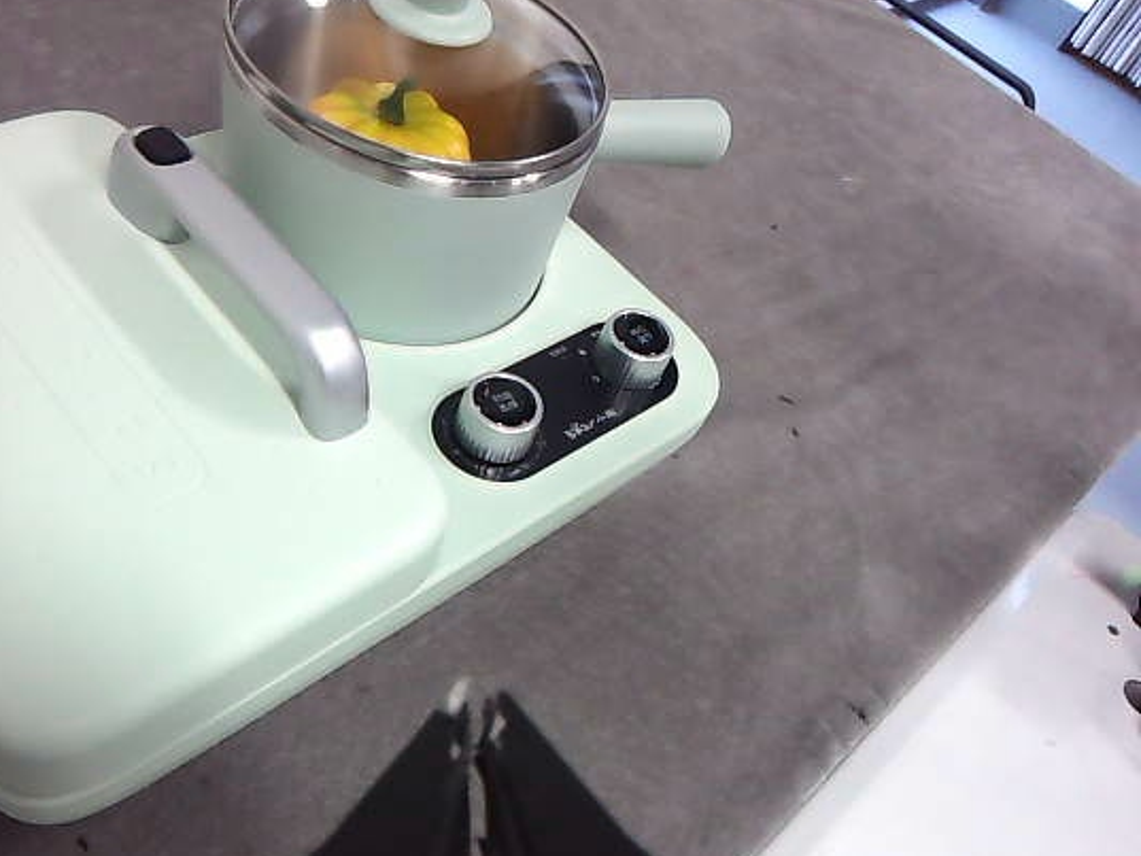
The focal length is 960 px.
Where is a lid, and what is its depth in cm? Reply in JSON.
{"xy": [453, 81], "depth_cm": 42.5}
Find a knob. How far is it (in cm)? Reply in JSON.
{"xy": [500, 404], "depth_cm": 37.9}
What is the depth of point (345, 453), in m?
0.332
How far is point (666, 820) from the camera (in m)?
0.376
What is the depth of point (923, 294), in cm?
63.2
